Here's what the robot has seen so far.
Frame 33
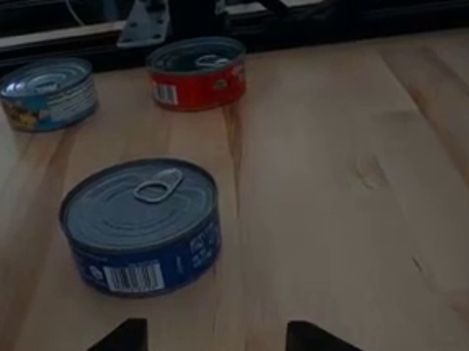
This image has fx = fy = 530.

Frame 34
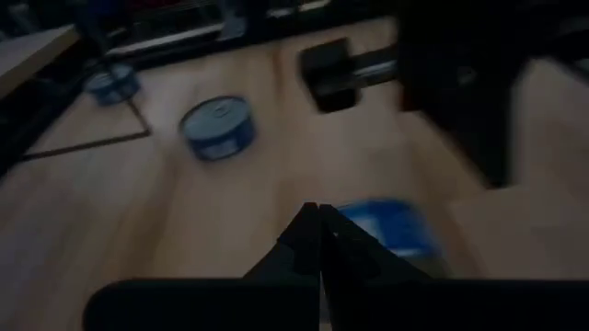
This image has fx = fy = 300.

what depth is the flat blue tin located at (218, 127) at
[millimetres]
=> 326
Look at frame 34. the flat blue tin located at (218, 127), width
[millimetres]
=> 78
